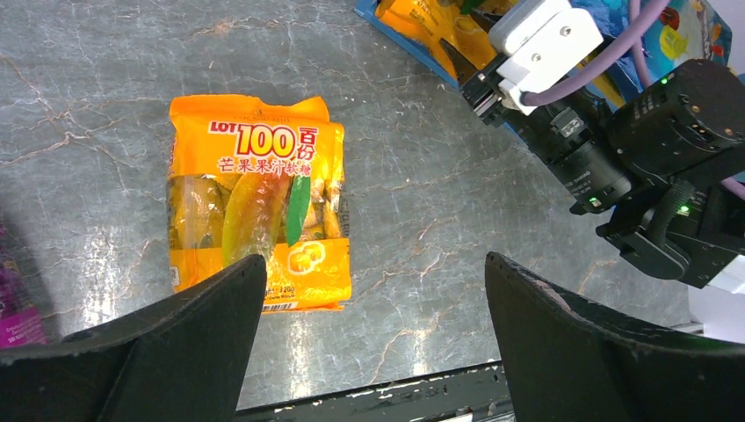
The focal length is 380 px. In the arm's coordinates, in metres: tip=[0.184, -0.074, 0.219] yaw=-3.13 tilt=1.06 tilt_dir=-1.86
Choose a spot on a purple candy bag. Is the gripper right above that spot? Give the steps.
Purple candy bag: pixel (22, 331)
Going straight down, the gripper lands at: (280, 256)
Gap right in the image ≈ -0.147 m
Gap up in the image ≈ -0.043 m
Image right, in the arm's axes = (cos(yaw), sin(yaw)) = (cos(-3.13), sin(-3.13)) = (-1.000, -0.012)
Image up, in the arm's axes = (-sin(yaw), cos(yaw)) = (0.012, -1.000)
Move = gap right × image right + gap up × image up = -0.147 × (-1.000, -0.012) + (-0.043) × (0.012, -1.000) = (0.146, 0.045) m
Goal = tip + move = (0.184, -0.074) + (0.146, 0.045) = (0.330, -0.029) m
Distance to move = √(0.146² + 0.045²) = 0.153 m
Lined up (within 0.02 m)? 0.153 ≥ 0.02, so no
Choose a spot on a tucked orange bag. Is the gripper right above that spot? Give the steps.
Tucked orange bag: pixel (256, 151)
Going straight down, the gripper lands at: (280, 256)
Gap right in the image ≈ -0.019 m
Gap up in the image ≈ 0.074 m
Image right, in the arm's axes = (cos(yaw), sin(yaw)) = (cos(-3.13), sin(-3.13)) = (-1.000, -0.012)
Image up, in the arm's axes = (-sin(yaw), cos(yaw)) = (0.012, -1.000)
Move = gap right × image right + gap up × image up = -0.019 × (-1.000, -0.012) + 0.074 × (0.012, -1.000) = (0.020, -0.074) m
Goal = tip + move = (0.184, -0.074) + (0.020, -0.074) = (0.204, -0.148) m
Distance to move = √(0.020² + (-0.074)²) = 0.077 m
Lined up (within 0.02 m)? 0.077 ≥ 0.02, so no
